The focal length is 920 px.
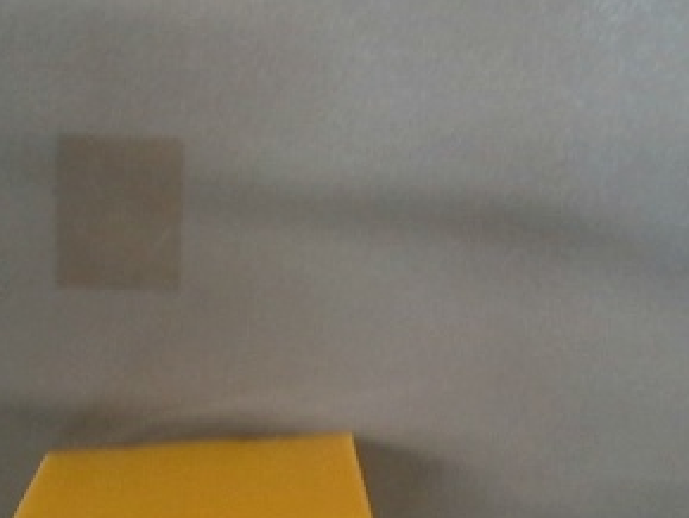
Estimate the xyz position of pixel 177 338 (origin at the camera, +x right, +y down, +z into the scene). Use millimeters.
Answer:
(-34, 16, 184)

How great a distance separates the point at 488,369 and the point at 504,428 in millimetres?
14

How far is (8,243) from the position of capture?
0.577ft

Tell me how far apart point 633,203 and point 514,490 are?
0.065 m

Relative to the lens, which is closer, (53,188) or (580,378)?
(53,188)

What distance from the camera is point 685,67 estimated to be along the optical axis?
0.184 m

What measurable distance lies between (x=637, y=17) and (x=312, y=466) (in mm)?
107

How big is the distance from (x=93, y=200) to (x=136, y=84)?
0.079 feet

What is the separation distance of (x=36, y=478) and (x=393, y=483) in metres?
0.073

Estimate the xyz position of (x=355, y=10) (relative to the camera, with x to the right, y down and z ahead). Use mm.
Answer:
(2, -47, 174)

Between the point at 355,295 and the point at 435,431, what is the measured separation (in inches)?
1.34

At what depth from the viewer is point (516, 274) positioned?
0.189 m

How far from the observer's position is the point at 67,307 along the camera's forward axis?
18.0cm

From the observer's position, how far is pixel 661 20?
18.2 centimetres

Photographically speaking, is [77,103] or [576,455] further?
[576,455]

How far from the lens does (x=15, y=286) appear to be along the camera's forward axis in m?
0.178

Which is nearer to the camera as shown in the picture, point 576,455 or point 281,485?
point 281,485

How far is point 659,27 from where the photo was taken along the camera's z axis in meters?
0.182

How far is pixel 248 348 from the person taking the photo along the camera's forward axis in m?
0.186

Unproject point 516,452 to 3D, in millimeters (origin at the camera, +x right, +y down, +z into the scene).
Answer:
(36, 41, 198)

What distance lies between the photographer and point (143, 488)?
0.560 ft
